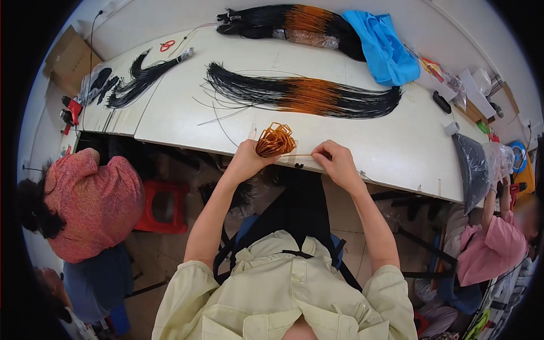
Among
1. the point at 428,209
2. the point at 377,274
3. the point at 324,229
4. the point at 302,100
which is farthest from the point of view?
the point at 428,209

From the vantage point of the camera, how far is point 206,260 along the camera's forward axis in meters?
0.317

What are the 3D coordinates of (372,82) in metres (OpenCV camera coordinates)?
(0.287, -0.306, 0.455)

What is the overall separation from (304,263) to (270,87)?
0.440 m

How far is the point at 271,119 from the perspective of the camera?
1.363 ft

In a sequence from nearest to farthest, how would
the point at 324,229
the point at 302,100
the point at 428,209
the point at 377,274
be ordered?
the point at 377,274
the point at 302,100
the point at 324,229
the point at 428,209

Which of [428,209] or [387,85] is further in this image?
[428,209]

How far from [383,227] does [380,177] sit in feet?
0.440

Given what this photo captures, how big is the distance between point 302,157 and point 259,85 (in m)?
0.236

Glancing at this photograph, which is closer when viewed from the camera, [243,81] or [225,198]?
[225,198]

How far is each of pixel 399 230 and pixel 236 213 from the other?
3.858 ft

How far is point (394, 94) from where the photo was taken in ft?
1.468

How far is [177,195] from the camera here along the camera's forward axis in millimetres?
966

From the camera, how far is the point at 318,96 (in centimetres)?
42.3

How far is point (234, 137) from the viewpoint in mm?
405

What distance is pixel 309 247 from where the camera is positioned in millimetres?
464

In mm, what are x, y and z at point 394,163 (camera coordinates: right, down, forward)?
(292, -34, 399)

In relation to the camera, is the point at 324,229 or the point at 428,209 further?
the point at 428,209

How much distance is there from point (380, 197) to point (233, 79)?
1.174 metres

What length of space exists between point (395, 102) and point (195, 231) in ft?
2.158

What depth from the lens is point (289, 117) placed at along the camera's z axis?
417mm

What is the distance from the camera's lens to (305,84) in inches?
17.00

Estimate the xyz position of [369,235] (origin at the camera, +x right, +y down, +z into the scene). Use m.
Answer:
(0.182, 0.128, 0.329)
